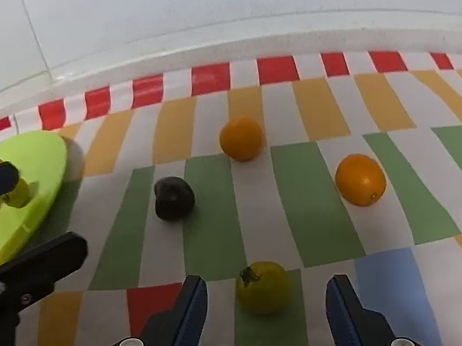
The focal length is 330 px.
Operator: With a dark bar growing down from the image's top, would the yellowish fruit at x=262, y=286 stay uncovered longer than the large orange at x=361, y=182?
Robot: Yes
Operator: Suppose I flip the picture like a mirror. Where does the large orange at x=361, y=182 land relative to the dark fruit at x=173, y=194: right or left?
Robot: Left
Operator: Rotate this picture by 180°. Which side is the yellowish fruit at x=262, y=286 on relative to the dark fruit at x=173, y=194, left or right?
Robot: Left
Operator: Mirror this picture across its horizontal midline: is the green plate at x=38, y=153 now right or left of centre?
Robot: Left
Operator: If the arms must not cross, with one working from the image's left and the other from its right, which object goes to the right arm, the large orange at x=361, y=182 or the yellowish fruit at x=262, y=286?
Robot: The large orange
